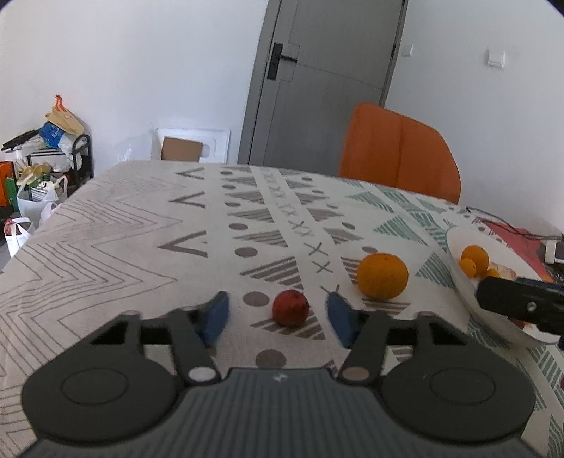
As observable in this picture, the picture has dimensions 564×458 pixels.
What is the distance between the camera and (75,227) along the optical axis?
196 mm

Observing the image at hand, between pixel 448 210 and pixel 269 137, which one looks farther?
pixel 269 137

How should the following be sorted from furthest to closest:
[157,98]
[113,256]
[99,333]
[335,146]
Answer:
[335,146] → [157,98] → [113,256] → [99,333]

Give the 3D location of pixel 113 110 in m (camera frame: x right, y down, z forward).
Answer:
(-1.008, -0.758, 1.222)

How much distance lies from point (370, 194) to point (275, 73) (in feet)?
4.18

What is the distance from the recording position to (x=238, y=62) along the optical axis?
48.97 inches

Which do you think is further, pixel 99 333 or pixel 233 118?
pixel 233 118

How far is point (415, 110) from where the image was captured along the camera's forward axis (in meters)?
1.22

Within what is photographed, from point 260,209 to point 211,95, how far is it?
4.430 feet

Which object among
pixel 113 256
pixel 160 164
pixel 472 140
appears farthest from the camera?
pixel 472 140

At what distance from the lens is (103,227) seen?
8.17 inches

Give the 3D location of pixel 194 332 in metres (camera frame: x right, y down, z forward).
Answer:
(-0.028, 0.032, 0.080)

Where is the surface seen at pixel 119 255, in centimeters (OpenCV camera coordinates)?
(-12.8, 1.6, 18.1)

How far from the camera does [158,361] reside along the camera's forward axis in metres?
0.12

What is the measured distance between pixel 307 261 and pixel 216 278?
7.8 centimetres

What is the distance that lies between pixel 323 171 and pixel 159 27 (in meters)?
1.41

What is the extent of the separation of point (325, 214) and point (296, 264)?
0.365 ft

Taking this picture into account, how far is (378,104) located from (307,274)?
170.9 cm

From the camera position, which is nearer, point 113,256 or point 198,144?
point 113,256

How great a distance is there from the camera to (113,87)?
1141mm

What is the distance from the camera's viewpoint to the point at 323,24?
1.17 m

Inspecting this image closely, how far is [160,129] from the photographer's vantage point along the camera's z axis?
1.36 metres

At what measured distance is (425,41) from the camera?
102.9 cm
